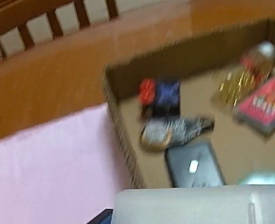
Need the farther of the wooden table seen at x=45, y=76 and the red card pack seen at x=272, y=105 from the camera. Tell me briefly. Answer: That would be the wooden table.
Need the farther of the spot at x=112, y=4 and the pink cloth seen at x=45, y=170 from the camera. Tell me briefly. Answer: That would be the spot at x=112, y=4.
Need the farther of the spot at x=212, y=211 and the black flat case seen at x=196, y=168 from the camera. Tell me briefly. Answer: That would be the black flat case seen at x=196, y=168.
Need the farther of the spot at x=128, y=150 and the spot at x=114, y=96 from the camera. Tell me briefly. Answer: That would be the spot at x=114, y=96.
